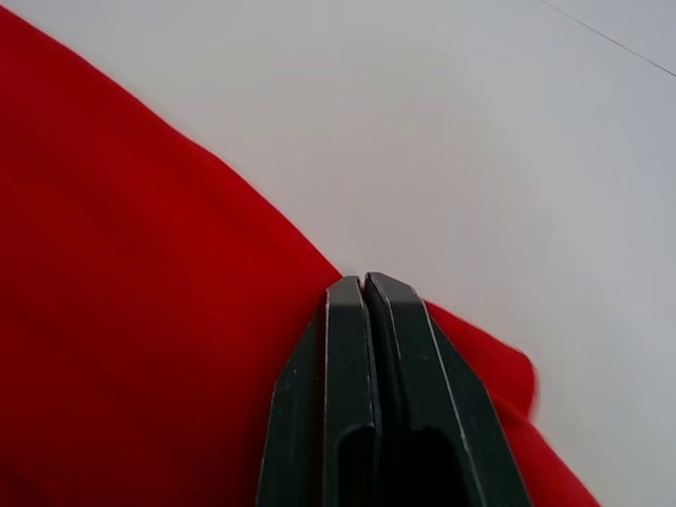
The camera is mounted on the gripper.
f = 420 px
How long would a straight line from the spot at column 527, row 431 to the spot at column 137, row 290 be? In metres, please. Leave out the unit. 0.086
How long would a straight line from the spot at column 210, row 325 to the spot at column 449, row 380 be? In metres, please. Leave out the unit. 0.048
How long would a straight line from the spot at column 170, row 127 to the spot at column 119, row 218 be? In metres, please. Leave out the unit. 0.031
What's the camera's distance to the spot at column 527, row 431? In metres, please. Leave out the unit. 0.086
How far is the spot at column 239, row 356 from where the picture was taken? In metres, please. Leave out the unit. 0.083
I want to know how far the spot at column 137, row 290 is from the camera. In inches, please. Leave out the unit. 3.3
